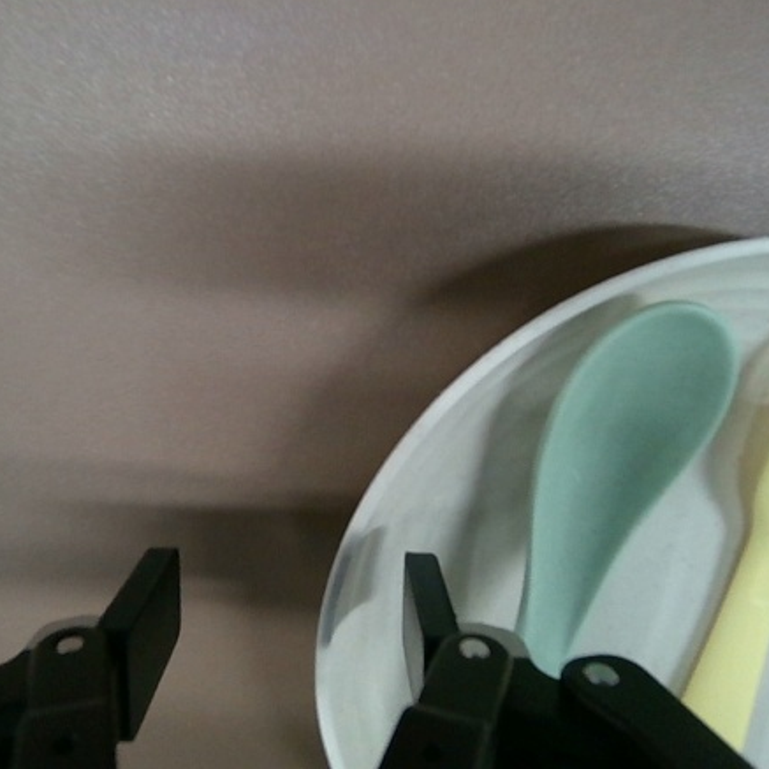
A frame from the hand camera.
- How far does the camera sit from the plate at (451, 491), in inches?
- The camera is 6.6 in from the plate at (451, 491).
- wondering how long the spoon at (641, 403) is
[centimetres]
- I'd say 7.5 cm.
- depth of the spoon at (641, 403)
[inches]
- It's 5.9 in away.
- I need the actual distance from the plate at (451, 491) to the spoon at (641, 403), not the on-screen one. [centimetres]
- Best guess: 4.8 cm.
